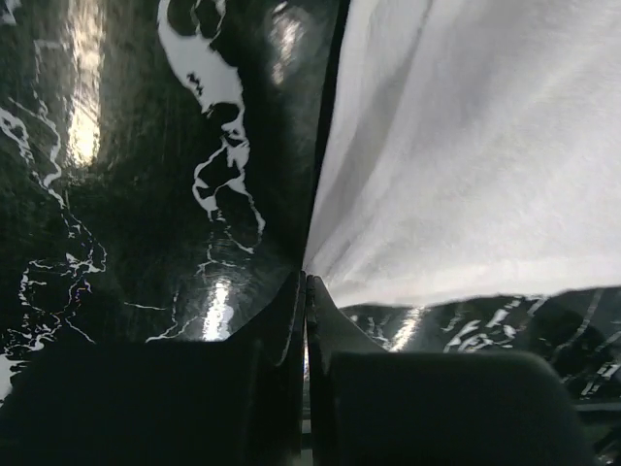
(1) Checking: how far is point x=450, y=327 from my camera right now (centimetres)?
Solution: 21.3 cm
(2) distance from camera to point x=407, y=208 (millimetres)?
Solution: 165 mm
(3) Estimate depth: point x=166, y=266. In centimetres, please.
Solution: 14.4 cm
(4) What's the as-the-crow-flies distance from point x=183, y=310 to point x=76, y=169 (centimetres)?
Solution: 6.9 cm
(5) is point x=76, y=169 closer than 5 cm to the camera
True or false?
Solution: false
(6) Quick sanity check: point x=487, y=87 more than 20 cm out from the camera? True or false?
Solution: false
